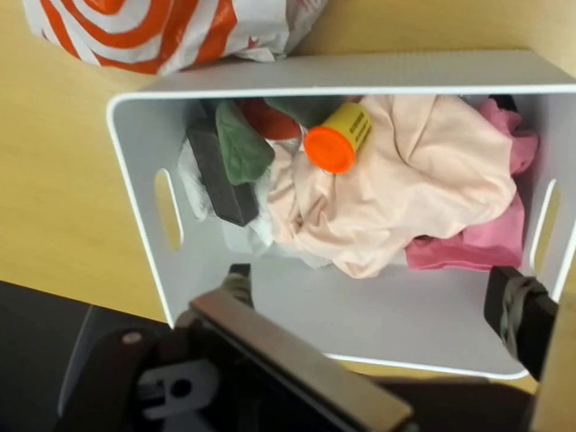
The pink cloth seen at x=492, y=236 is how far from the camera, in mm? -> 451 mm
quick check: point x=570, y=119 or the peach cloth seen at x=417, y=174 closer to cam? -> Point x=570, y=119
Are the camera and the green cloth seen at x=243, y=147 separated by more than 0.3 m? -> Yes
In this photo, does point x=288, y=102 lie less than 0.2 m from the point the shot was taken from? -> No
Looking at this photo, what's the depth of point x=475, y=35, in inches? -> 16.6 in
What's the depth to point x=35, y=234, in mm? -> 702 mm
